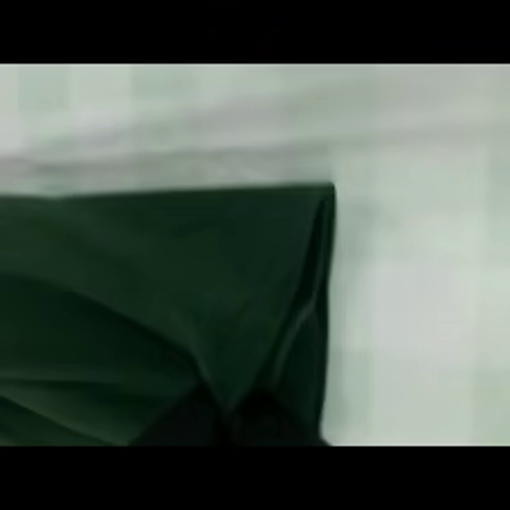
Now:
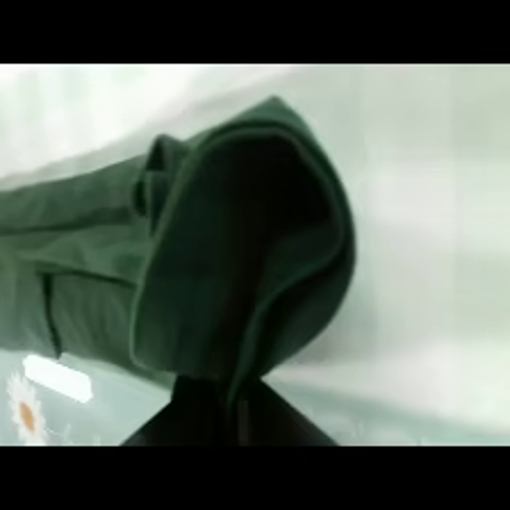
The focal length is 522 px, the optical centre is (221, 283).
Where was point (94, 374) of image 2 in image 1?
out of view
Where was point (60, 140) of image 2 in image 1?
out of view
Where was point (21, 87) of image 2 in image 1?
out of view
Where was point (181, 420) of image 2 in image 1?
on the gripper
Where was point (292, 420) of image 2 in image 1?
on the gripper
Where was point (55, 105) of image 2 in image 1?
out of view
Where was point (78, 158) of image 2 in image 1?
out of view
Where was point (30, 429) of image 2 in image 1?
out of view
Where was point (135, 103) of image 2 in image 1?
out of view
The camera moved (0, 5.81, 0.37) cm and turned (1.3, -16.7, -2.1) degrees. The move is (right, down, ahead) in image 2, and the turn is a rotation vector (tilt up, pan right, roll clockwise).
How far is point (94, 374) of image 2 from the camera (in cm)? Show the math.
Same point in image 1: out of view, so can't triangulate
Depth by eye ≈ 51.1 cm
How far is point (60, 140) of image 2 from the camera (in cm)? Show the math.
Same point in image 1: out of view, so can't triangulate
Depth by eye ≈ 45.6 cm
